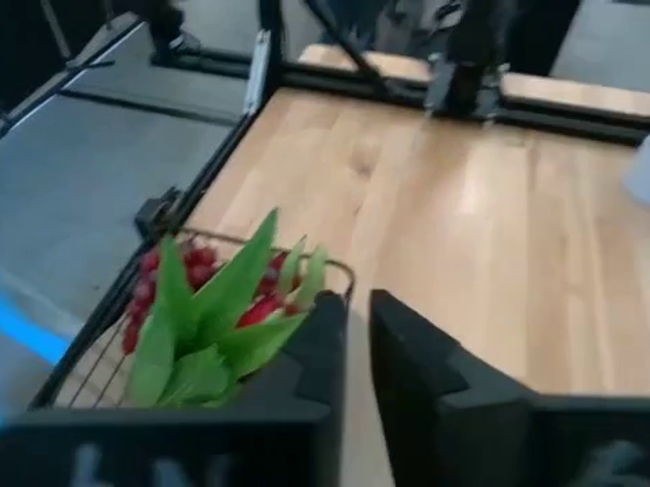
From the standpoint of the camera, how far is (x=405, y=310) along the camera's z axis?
0.309ft

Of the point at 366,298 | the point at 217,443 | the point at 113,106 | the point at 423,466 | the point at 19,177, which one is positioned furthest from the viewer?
the point at 113,106

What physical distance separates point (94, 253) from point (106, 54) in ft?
5.480

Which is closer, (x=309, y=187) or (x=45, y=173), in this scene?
(x=309, y=187)

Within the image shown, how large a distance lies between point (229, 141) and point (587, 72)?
2.638m

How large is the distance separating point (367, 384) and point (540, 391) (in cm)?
18.8

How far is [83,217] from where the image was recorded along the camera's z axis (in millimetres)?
1748

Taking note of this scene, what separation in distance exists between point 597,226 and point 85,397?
0.706 m

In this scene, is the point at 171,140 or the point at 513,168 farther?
the point at 171,140

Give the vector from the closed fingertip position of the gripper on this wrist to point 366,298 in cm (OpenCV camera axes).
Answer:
(4.5, 5.1, 44.5)

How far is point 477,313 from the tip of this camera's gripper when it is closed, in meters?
0.479

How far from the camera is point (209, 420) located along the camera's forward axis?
3.4 centimetres

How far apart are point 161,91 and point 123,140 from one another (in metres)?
0.464

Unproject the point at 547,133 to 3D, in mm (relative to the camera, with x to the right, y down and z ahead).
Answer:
(400, -199, 801)

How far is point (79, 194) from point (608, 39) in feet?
10.697

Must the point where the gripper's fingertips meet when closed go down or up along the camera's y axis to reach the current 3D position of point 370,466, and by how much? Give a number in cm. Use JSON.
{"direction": "down", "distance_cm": 19.9}

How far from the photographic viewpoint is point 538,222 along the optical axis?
25.72 inches

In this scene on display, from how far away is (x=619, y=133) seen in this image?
2.573 feet

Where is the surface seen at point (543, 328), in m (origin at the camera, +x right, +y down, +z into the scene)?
(0.263, 0.102, 0.537)

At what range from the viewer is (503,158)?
0.750 metres

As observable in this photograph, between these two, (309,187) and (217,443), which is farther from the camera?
(309,187)

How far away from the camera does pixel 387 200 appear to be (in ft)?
2.215

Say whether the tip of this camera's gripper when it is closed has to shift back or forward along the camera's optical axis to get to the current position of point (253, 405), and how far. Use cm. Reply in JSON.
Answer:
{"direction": "back", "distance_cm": 5.2}

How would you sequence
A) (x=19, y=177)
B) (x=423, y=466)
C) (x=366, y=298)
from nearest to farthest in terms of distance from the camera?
(x=423, y=466)
(x=366, y=298)
(x=19, y=177)

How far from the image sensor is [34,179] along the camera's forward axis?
1886mm

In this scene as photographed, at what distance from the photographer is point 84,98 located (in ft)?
7.652

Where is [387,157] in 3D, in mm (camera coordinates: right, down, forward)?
(106, -146, 746)
